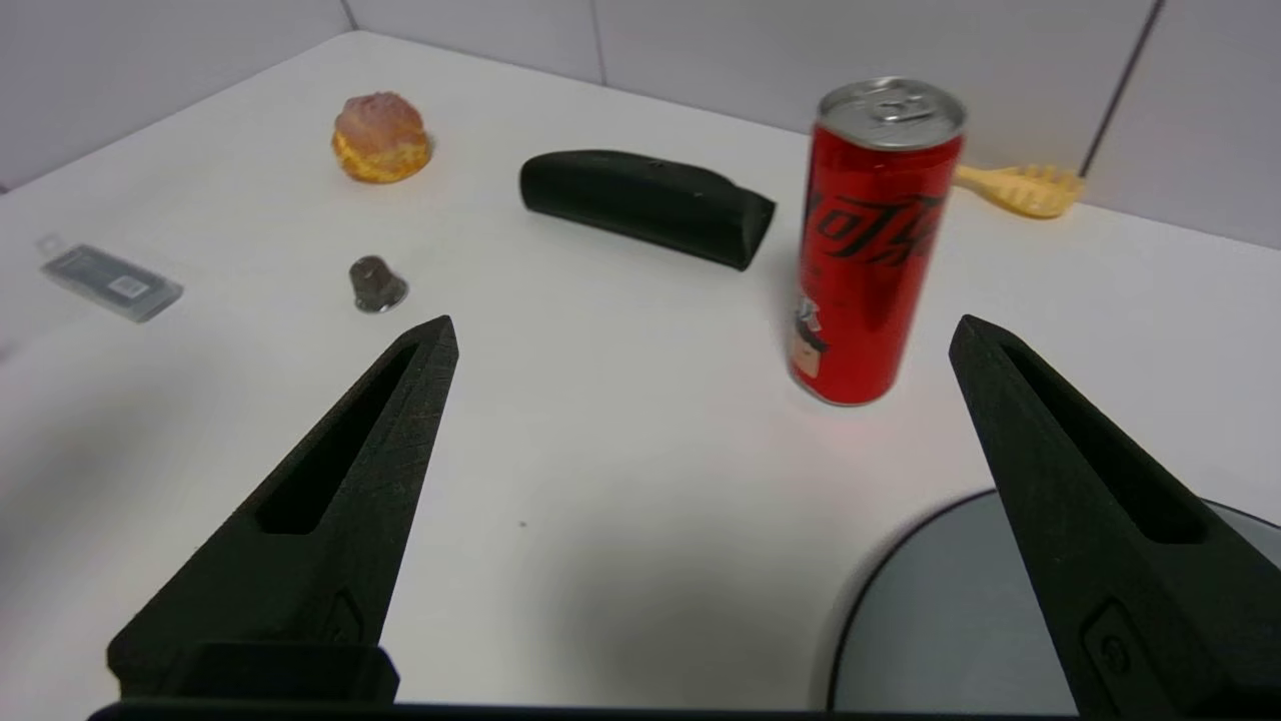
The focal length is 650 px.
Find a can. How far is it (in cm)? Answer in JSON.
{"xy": [892, 121], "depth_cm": 23.3}
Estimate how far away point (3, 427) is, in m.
0.37
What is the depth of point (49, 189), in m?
0.57
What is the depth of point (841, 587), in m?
0.28
